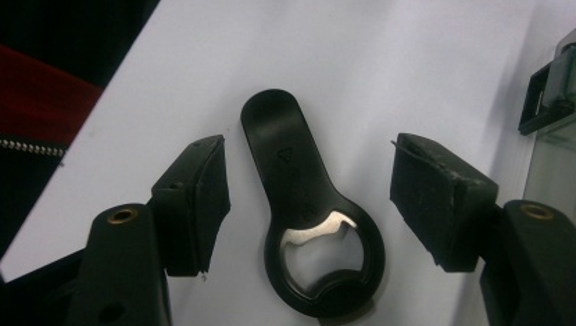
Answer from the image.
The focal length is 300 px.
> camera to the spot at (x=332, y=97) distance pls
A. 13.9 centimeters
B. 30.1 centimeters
A
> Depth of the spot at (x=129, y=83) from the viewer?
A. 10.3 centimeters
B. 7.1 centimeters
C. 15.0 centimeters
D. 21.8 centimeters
C
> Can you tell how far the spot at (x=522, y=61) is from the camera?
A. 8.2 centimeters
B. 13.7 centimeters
B
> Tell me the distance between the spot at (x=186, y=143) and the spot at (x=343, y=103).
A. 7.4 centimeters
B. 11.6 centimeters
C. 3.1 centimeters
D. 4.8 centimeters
A
